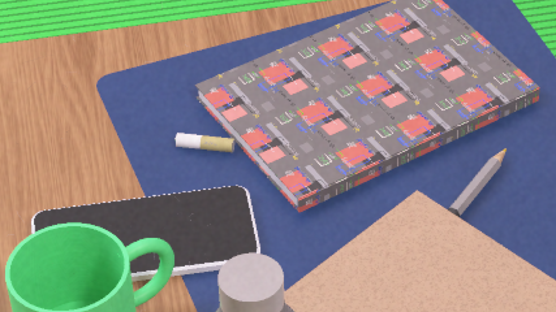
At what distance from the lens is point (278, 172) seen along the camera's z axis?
1235 mm

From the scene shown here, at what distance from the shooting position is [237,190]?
123.1 cm

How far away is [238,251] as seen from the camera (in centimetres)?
118.6

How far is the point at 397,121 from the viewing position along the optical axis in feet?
4.17

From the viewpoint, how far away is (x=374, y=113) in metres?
1.28

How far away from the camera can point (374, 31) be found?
1.35m

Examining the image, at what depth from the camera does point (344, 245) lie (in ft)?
3.93
